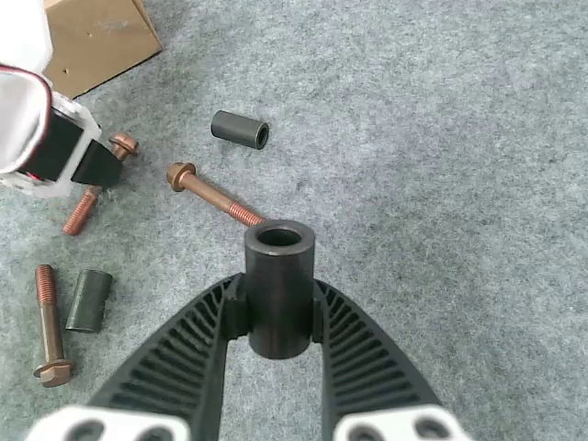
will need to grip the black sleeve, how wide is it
20 millimetres
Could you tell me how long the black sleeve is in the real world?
42 millimetres
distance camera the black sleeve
111 millimetres
